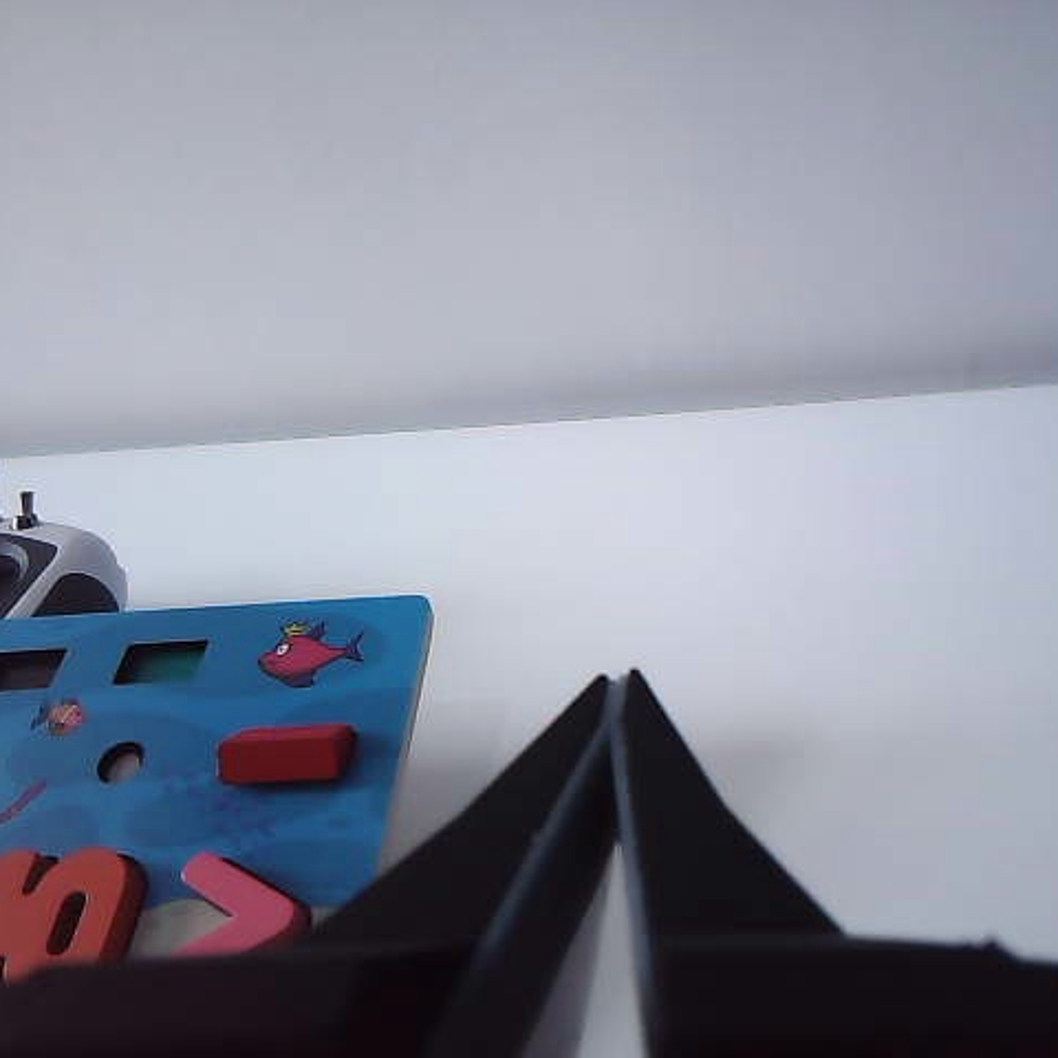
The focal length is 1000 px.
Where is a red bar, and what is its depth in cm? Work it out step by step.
Position in the image: (294, 750)
Edge pixels: (218, 756), (350, 751)
Size in the image = sqrt((350 - 218)**2 + (756 - 751)**2) = 132 px
Real size ~ 3.5 cm
Depth = focal length * real size / size in the image = 1000 * 3.5 / 132 = 26.5 cm
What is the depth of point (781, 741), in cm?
33.5
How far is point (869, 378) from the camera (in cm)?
58.1
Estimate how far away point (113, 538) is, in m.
0.504
